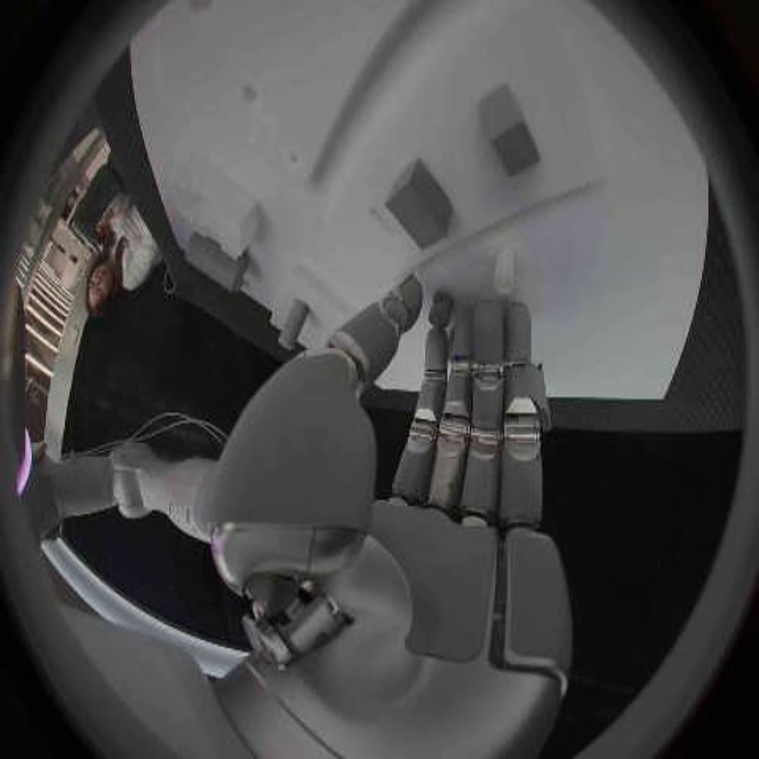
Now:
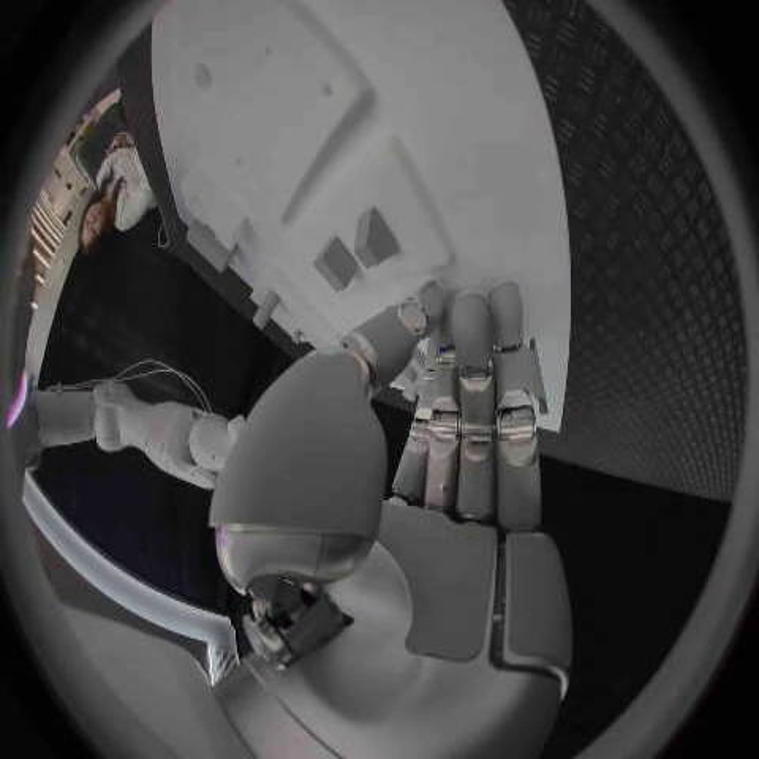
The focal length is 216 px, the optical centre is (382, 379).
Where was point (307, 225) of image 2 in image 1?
[354, 173]
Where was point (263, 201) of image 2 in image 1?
[282, 158]
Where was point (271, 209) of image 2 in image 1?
[296, 164]
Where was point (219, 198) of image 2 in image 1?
[220, 190]
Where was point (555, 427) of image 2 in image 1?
[658, 395]
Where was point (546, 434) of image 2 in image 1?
[644, 406]
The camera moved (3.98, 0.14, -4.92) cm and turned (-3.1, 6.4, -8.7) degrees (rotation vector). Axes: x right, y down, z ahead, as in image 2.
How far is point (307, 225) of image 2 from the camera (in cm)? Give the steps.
Same point in image 1: (354, 173)
Lens distortion: too large to triangulate
Depth ≈ 12.4 cm
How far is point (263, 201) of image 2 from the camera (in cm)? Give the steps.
Same point in image 1: (282, 158)
Lens distortion: too large to triangulate
Depth ≈ 11.7 cm
